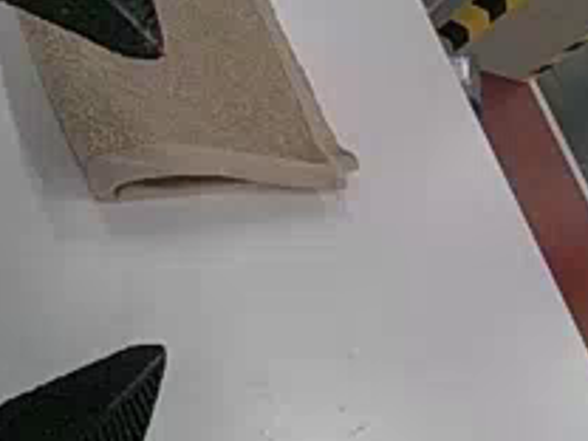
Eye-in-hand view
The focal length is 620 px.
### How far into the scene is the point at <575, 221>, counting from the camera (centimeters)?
About 257.8 centimeters from the camera.

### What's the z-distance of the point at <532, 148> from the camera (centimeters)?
Around 264.7 centimeters.

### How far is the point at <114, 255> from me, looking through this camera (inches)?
10.8 inches.

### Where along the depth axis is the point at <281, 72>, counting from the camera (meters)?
The point at <281, 72> sits about 0.390 meters away.

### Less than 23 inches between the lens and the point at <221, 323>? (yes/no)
Yes.

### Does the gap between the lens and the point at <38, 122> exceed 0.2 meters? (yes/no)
Yes.

